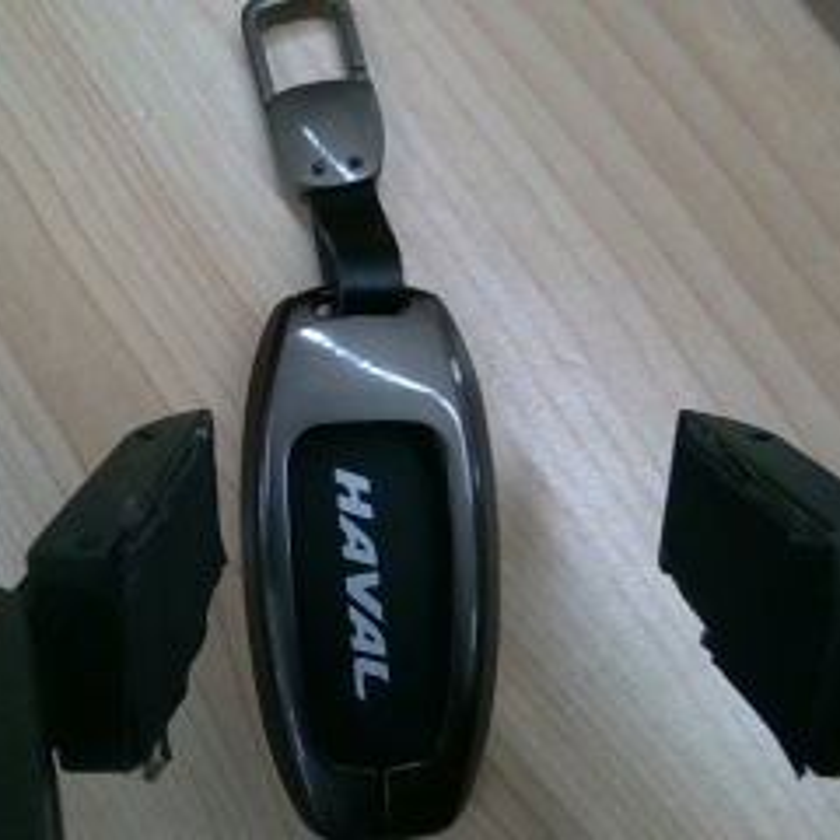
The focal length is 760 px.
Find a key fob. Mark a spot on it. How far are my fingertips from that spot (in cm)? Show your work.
Where the fingertips would meet: at (436, 463), depth ≈ 11.2 cm
Key fob: at (369, 498), depth ≈ 12.1 cm
Ahead = object depth − fingertip depth = 12.1 − 11.2 = 0.9 cm
Right of the fingertips ≈ -1.0 cm
Down from the fingertips ≈ 0.6 cm
Distance = √(ahead² + right² + down²) = √(0.9² + (-1.0)² + 0.6²) = 1.5 cm
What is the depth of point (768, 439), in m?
0.089
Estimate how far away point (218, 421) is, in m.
0.139
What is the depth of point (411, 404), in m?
0.121
